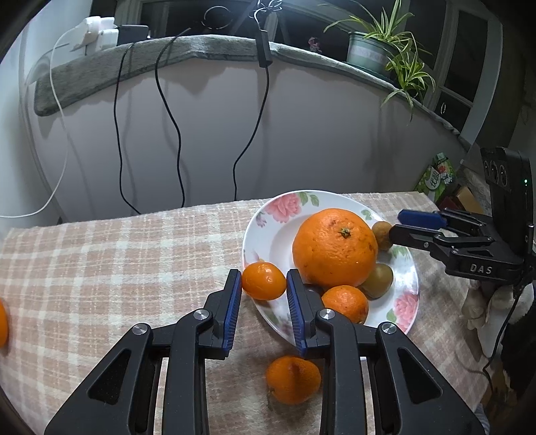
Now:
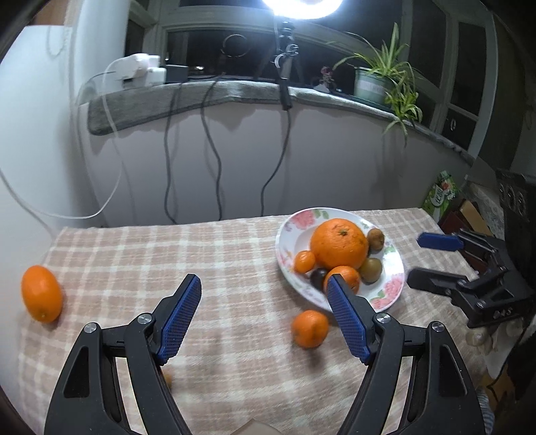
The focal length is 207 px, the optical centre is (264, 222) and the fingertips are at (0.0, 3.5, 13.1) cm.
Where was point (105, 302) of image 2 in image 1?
[41, 327]
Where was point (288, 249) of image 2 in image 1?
[259, 252]
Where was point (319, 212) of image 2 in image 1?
[306, 196]
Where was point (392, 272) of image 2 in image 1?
[404, 282]
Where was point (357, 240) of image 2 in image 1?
[366, 244]
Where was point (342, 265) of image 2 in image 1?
[345, 284]
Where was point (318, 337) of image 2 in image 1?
[304, 386]
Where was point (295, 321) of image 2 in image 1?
[271, 363]
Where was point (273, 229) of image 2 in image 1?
[243, 219]
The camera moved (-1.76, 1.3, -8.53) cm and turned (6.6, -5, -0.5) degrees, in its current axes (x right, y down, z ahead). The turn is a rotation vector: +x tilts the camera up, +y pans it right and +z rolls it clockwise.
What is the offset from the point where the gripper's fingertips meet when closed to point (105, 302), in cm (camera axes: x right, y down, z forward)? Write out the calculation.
Same point in image 1: (41, 327)
Lens distortion: too large to triangulate
Estimated depth ≈ 17.3 cm
Right of the camera ≈ -18.4 cm
Down from the camera ≈ 9.3 cm
Offset = (right, down, depth) − fingertips = (-18.4, 9.3, 17.3) − (0.0, 3.5, 13.1) = (-18.4, 5.8, 4.2) cm
Between the fingers? no
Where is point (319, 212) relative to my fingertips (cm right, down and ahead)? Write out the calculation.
Same point in image 1: (306, 196)
Lens distortion: small
Corrected for the turn = (306, 196) rotated by (-6.6, 5, 0.5) degrees = (325, 220)
Shift in y = 220 − 212 = 8 px, too small to triangulate
Estimated depth ≈ 30.3 cm
Right of the camera ≈ 8.3 cm
Down from the camera ≈ -1.5 cm
Offset = (right, down, depth) − fingertips = (8.3, -1.5, 30.3) − (0.0, 3.5, 13.1) = (8.3, -5.0, 17.2) cm
Between the fingers? no
